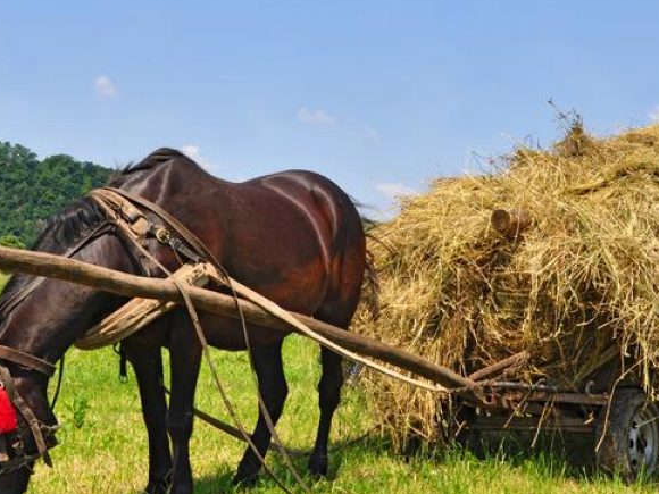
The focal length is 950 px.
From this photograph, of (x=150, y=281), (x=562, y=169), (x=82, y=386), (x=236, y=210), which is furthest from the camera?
(x=82, y=386)

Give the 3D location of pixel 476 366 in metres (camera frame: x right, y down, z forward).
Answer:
(1.01, 0.82, 6.57)

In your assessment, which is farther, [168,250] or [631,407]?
[631,407]

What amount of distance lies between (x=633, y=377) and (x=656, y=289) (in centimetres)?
77

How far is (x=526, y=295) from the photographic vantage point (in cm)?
609

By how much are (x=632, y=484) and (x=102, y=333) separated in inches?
137

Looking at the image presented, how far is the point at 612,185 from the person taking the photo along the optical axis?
621cm

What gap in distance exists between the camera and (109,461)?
6693mm

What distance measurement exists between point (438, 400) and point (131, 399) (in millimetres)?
4713

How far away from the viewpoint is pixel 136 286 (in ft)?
14.3

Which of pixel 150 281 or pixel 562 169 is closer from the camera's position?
pixel 150 281

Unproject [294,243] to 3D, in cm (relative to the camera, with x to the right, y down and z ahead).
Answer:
(-22, -2, 599)

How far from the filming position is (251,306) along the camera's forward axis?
16.4 ft

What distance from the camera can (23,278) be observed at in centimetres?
459

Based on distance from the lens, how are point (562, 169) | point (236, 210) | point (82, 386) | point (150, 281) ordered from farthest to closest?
point (82, 386) → point (562, 169) → point (236, 210) → point (150, 281)

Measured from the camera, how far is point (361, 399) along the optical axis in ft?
23.7

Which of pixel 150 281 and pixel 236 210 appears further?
pixel 236 210

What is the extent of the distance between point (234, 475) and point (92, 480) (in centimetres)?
91

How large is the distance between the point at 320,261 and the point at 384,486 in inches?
58.5

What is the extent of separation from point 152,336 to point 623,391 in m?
3.02

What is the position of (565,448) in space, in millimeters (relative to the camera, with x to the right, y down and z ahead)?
(1678, 1432, 6798)

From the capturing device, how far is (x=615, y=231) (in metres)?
5.68

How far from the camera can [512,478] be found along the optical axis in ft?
19.5
